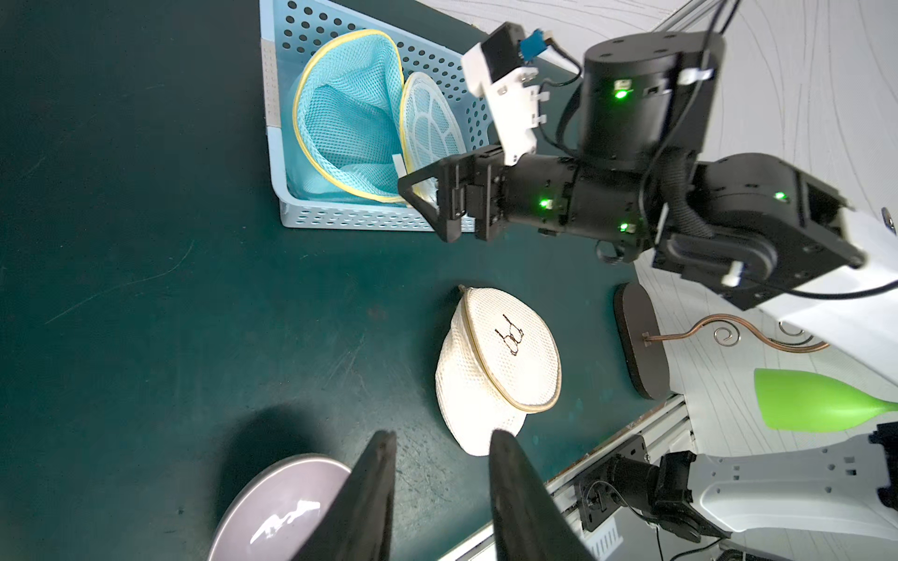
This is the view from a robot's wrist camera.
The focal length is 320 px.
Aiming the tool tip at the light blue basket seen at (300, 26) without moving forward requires 149 millimetres to the left and 153 millimetres up.
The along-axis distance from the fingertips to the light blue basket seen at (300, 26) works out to 341 millimetres.
